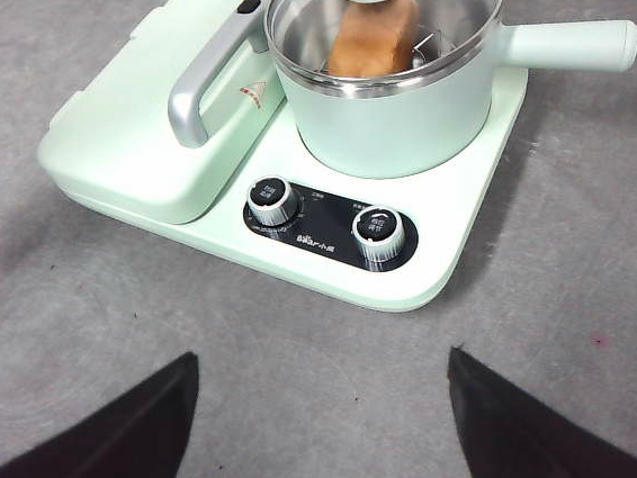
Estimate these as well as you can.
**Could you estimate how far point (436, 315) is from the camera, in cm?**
Close to 36.8 centimeters.

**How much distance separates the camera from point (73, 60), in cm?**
It's about 65.2 centimeters away.

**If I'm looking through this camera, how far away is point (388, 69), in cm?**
I'd estimate 34.0 centimeters.

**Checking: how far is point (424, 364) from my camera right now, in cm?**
35.0 centimeters from the camera.

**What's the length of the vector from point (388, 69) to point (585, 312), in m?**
Close to 0.212 meters.

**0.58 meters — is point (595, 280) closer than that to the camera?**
yes

